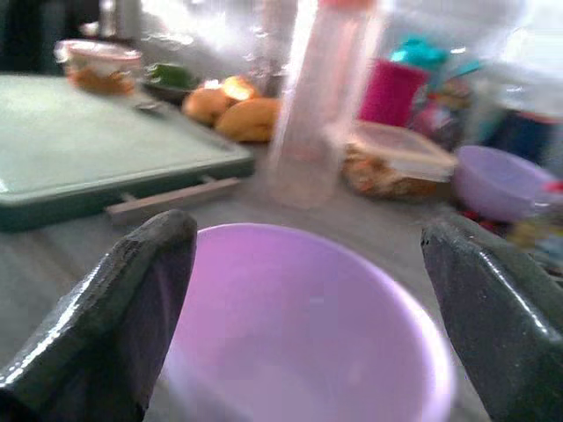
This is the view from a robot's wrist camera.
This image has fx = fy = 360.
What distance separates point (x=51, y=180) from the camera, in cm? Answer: 29.9 centimetres
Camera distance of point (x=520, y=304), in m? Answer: 0.061 metres
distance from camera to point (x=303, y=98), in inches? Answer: 13.9 inches
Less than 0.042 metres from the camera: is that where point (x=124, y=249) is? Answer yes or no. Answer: No
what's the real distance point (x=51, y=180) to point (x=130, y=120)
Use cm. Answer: 19.5 centimetres
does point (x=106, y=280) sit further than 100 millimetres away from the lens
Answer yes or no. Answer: No
